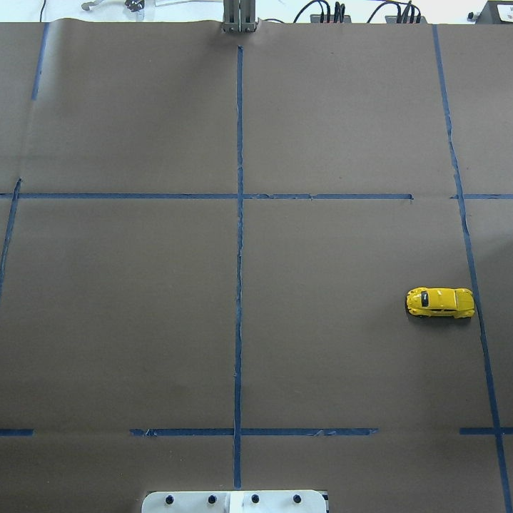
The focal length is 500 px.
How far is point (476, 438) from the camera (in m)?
0.758
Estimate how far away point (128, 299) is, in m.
0.828
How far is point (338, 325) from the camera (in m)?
0.817
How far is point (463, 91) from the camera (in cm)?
98.1
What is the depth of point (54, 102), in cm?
96.7
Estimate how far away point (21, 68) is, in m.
0.991
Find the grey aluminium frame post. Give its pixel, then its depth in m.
(239, 16), 0.991 m
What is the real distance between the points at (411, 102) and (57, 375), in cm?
81.0
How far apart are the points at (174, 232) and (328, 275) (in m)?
0.276
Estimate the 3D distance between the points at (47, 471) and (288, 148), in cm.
66.8
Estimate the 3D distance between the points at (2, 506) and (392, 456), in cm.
57.0
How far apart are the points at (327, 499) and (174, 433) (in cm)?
24.4
